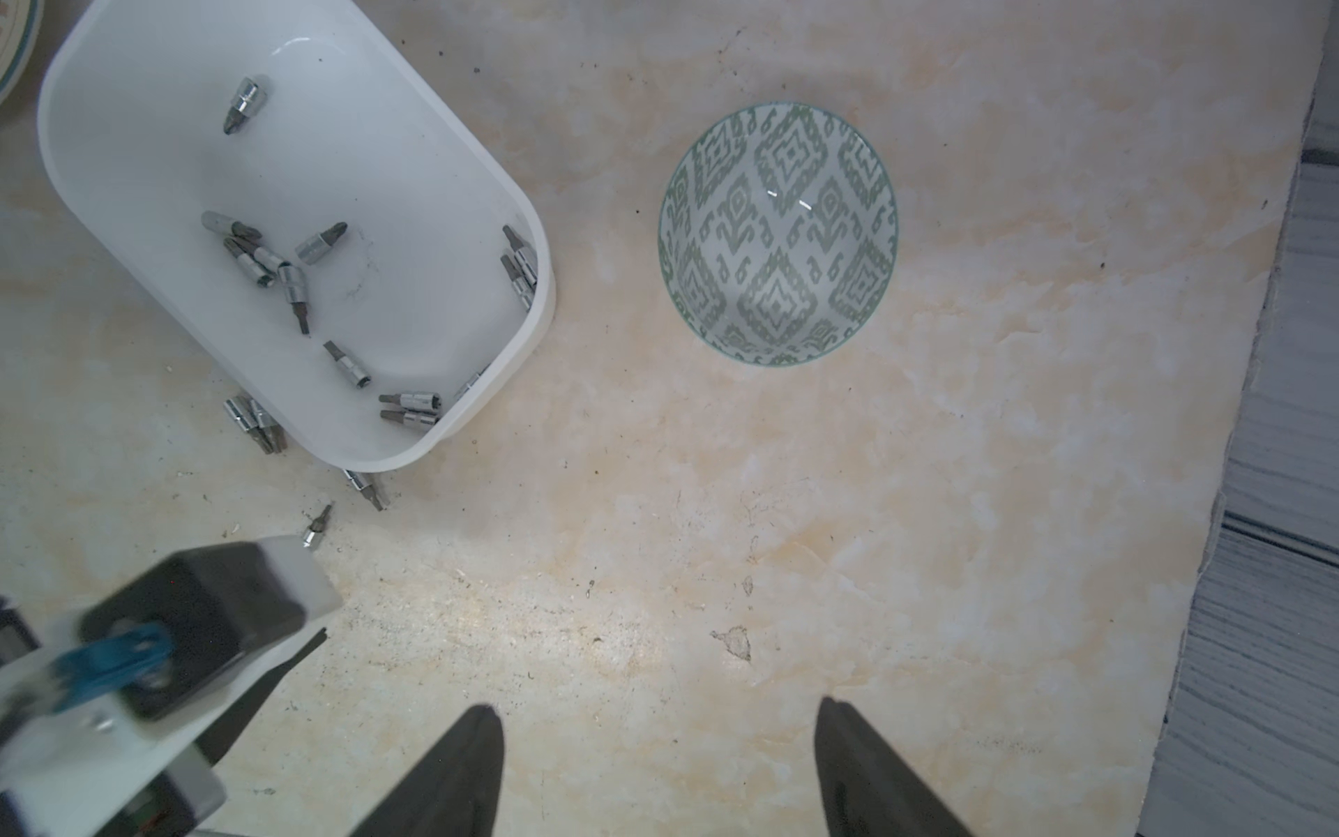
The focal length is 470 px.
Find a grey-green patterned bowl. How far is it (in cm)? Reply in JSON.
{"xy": [778, 210], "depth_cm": 27.3}
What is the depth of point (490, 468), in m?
0.304
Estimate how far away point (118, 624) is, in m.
0.117
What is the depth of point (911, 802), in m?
0.066
